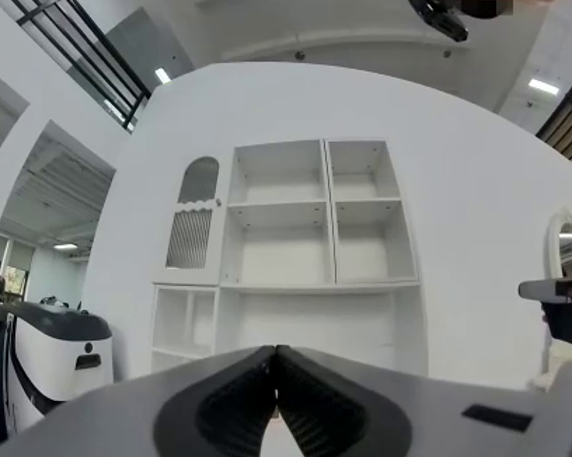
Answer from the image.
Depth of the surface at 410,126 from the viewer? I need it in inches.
~46.9in
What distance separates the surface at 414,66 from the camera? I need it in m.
~3.649m
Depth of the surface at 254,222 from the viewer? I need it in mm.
~957mm
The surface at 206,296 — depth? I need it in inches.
~38.6in
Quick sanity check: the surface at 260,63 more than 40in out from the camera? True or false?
true
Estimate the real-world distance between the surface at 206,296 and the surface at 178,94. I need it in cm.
~212.3cm
